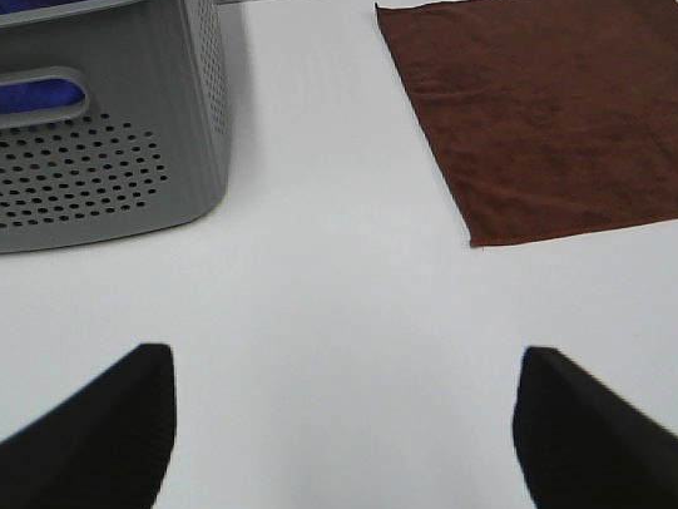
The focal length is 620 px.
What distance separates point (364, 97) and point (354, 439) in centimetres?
32.6

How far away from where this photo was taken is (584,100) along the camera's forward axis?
56.0 cm

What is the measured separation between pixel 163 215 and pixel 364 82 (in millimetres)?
243

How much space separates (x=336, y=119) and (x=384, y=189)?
9.7 cm

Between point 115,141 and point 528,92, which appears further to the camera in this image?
point 528,92

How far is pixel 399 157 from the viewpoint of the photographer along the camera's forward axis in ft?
1.71

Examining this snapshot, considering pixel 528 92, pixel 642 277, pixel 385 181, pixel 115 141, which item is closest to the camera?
pixel 115 141

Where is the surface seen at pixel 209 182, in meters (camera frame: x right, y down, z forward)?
(-0.095, -0.053, 0.456)

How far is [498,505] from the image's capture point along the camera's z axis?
1.133ft

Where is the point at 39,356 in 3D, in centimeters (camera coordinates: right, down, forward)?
(-19.3, 6.5, 40.8)

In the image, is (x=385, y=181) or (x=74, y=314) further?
(x=385, y=181)

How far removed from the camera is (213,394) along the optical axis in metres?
0.39

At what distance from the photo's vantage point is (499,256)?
0.45 m

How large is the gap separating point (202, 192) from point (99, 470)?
1.252 feet

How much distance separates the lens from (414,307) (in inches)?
16.79

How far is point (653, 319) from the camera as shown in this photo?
417 mm

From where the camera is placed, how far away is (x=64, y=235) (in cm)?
44.8

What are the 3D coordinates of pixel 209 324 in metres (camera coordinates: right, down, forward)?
(-0.087, 0.047, 0.421)

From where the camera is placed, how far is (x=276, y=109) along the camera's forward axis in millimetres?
563

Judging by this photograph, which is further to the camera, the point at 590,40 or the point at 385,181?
the point at 590,40

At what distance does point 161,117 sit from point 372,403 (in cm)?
22.1

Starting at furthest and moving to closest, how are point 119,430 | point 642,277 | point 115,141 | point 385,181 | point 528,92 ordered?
1. point 528,92
2. point 385,181
3. point 642,277
4. point 115,141
5. point 119,430

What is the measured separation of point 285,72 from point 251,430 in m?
0.36
